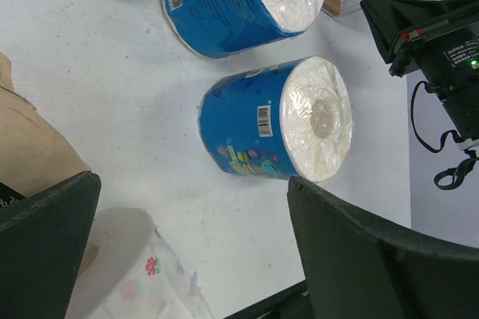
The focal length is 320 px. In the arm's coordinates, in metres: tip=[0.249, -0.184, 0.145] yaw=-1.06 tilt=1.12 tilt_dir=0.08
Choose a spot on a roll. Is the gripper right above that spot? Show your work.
Roll: pixel (276, 124)
Going straight down, the gripper lands at: (84, 174)
Offset right in the picture ≈ 0.112 m
Offset up in the picture ≈ 0.040 m
Picture right, in the arm's axes = (cos(yaw), sin(yaw)) = (cos(-1.06), sin(-1.06)) = (0.489, -0.872)
Picture up, in the arm's axes = (-sin(yaw), cos(yaw)) = (0.872, 0.489)
Move = offset right × picture right + offset up × picture up = 0.112 × (0.489, -0.872) + 0.040 × (0.872, 0.489) = (0.090, -0.078) m
Goal = tip + move = (0.249, -0.184) + (0.090, -0.078) = (0.339, -0.262) m
Length of the move = √(0.090² + (-0.078)²) = 0.119 m
Lined up (within 0.02 m)? 0.119 ≥ 0.02, so no
